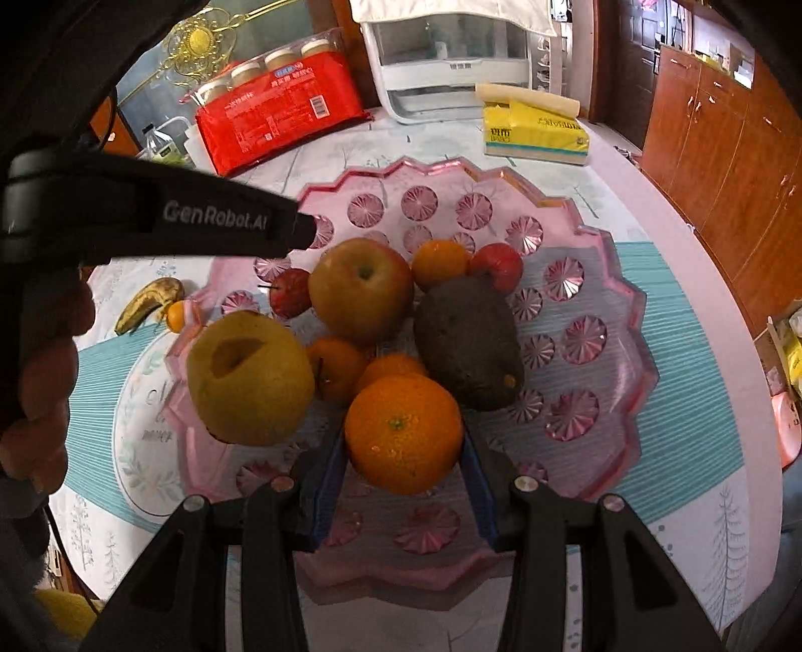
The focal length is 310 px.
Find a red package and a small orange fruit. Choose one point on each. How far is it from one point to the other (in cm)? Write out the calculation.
Red package: pixel (310, 96), depth ≈ 37.4 cm
Small orange fruit: pixel (405, 422), depth ≈ 10.1 cm
Difference across the image ≈ 47.3 cm
Depth difference = 37.4 − 10.1 = 27.3 cm
Distance = √(difference across the image² + depth difference²) = √(47.3² + 27.3²) = 54.6 cm
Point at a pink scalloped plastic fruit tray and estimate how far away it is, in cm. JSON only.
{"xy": [416, 551], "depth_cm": 10.0}
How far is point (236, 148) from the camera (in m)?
0.391
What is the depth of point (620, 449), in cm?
9.0
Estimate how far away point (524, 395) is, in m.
0.154
